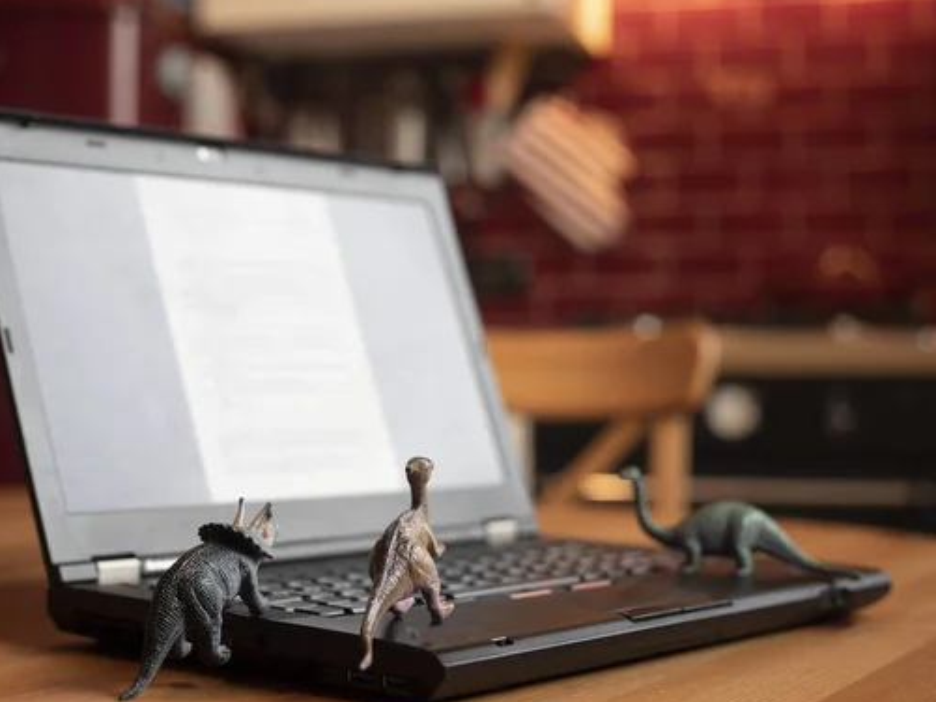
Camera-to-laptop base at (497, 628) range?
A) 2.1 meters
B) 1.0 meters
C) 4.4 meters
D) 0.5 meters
B
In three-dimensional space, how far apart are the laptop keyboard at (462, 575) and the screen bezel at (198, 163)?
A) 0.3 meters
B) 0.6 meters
A
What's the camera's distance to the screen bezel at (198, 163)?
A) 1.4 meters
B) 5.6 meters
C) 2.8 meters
A
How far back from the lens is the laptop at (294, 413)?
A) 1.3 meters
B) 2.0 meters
A
